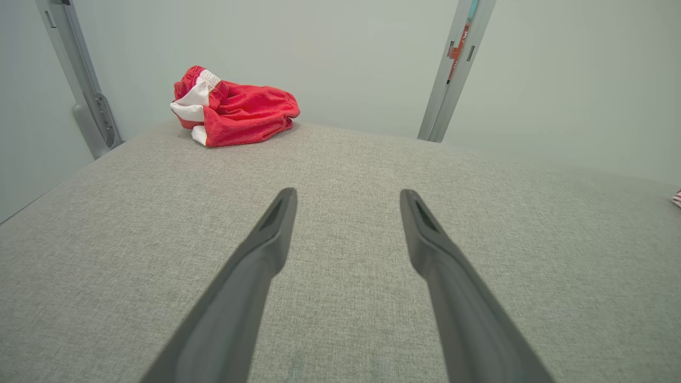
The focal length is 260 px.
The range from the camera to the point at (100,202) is 0.24 meters.
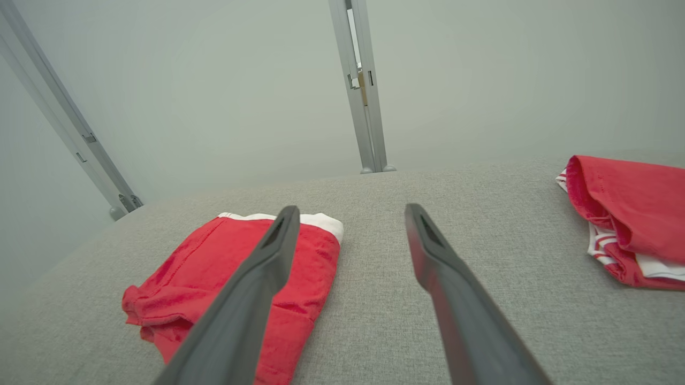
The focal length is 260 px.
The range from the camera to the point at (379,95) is 0.68 meters.
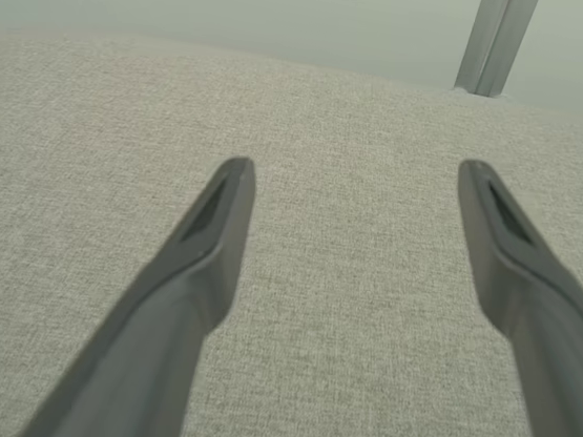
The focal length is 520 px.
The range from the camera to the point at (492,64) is 0.71 meters.
